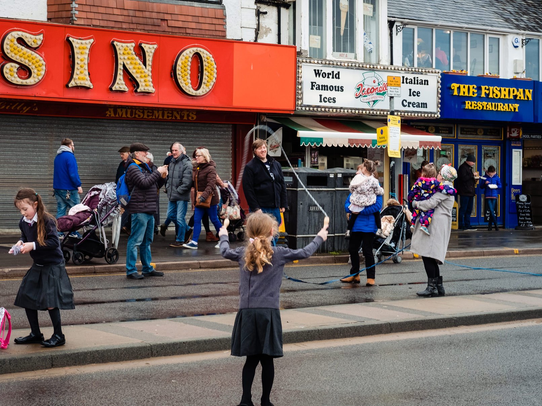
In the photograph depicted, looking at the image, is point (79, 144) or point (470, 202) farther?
point (470, 202)

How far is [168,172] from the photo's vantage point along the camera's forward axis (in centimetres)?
1723

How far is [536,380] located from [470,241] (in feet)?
45.0

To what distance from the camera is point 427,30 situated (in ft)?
84.4

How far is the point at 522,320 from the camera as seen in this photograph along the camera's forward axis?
1061cm

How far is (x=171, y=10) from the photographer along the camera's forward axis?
20.3m

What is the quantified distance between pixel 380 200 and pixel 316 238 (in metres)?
7.06

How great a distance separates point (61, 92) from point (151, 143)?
2863 millimetres

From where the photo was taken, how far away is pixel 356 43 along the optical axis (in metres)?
23.8

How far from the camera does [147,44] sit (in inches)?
768

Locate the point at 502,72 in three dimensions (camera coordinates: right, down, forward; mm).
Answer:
(7143, -4049, 27190)

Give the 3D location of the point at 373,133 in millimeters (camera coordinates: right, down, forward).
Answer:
(2690, -1833, 22997)

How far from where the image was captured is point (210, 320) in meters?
9.49

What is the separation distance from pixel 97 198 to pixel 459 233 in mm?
12852

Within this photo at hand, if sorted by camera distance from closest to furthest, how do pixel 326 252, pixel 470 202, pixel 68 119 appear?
pixel 326 252 < pixel 68 119 < pixel 470 202

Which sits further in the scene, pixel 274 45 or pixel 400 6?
pixel 400 6

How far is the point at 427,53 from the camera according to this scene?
1013 inches

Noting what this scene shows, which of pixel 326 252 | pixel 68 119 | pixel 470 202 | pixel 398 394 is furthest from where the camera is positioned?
pixel 470 202

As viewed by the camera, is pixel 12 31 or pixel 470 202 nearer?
pixel 12 31

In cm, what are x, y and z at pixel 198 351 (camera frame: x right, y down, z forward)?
(-69, 141, 831)

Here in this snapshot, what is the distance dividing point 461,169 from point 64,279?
1849cm

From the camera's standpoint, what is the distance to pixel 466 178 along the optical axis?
24678 mm

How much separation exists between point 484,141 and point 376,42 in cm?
540
